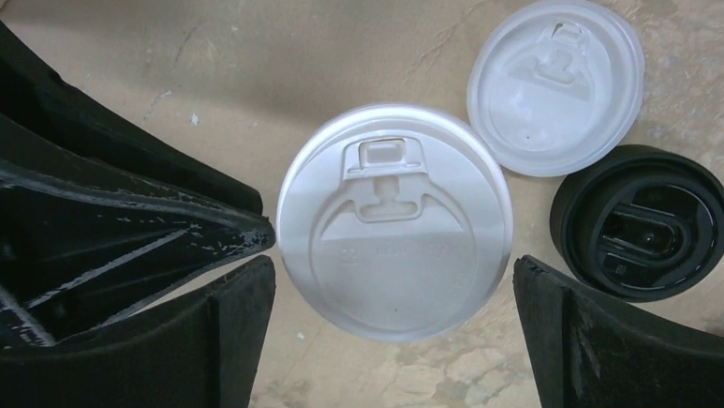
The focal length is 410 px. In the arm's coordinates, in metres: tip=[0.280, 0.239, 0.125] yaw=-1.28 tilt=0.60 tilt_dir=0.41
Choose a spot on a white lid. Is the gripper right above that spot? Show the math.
White lid: at (557, 77)
Going straight down, the gripper lands at: (393, 263)
Offset right in the image ≈ 0.082 m
Offset up in the image ≈ 0.069 m
Image right, in the arm's axes = (cos(yaw), sin(yaw)) = (cos(-1.28), sin(-1.28)) = (0.287, -0.958)
Image up, in the arm's axes = (-sin(yaw), cos(yaw)) = (0.958, 0.287)
Move = offset right * image right + offset up * image up = 0.082 * (0.287, -0.958) + 0.069 * (0.958, 0.287) = (0.090, -0.059) m
Target = tip + move = (0.280, 0.239) + (0.090, -0.059) = (0.370, 0.180) m
Length of the move = sqrt(0.090^2 + (-0.059)^2) = 0.108 m
Lined up (within 0.02 m)? 0.108 >= 0.02, so no
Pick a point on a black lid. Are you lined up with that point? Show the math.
Black lid: at (640, 210)
Going straight down, the gripper lands at: (393, 263)
Offset right in the image ≈ 0.123 m
Offset up in the image ≈ 0.002 m
Image right, in the arm's axes = (cos(yaw), sin(yaw)) = (cos(-1.28), sin(-1.28)) = (0.287, -0.958)
Image up, in the arm's axes = (-sin(yaw), cos(yaw)) = (0.958, 0.287)
Move = offset right * image right + offset up * image up = 0.123 * (0.287, -0.958) + 0.002 * (0.958, 0.287) = (0.037, -0.117) m
Target = tip + move = (0.280, 0.239) + (0.037, -0.117) = (0.317, 0.122) m
Length of the move = sqrt(0.037^2 + (-0.117)^2) = 0.123 m
Lined up (within 0.02 m)? 0.123 >= 0.02, so no
